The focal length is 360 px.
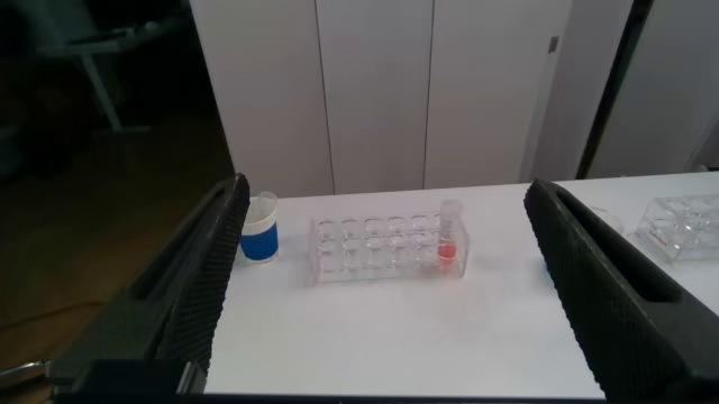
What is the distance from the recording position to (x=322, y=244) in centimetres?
54.5

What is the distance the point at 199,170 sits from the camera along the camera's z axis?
250.6 cm

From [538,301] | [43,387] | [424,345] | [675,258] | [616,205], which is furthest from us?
[43,387]

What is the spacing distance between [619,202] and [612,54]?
75.0 centimetres

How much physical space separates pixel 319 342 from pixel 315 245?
13.8cm

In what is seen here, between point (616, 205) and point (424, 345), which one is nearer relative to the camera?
point (424, 345)

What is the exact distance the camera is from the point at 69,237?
198.0 cm

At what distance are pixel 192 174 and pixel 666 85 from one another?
102.71 inches

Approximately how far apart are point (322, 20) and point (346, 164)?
0.564 m

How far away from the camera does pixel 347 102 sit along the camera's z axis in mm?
1386

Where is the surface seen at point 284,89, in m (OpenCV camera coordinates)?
(-0.240, -0.392, 1.274)

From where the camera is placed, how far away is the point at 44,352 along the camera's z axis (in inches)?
54.26

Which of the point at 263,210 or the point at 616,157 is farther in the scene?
the point at 616,157

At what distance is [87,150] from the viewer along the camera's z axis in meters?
2.887

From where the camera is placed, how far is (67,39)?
2.870 meters

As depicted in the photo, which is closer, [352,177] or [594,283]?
[594,283]

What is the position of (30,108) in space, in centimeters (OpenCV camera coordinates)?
(-245.5, -70.6, 274.1)

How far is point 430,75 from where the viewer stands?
1303 millimetres

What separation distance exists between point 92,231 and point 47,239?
9.12 inches

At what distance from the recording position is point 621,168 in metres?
1.752

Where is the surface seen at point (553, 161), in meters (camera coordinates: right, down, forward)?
(0.788, -0.157, 1.425)

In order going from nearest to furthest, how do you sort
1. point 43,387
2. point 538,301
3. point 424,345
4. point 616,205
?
point 424,345 < point 538,301 < point 616,205 < point 43,387

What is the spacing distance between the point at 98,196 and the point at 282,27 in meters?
1.886
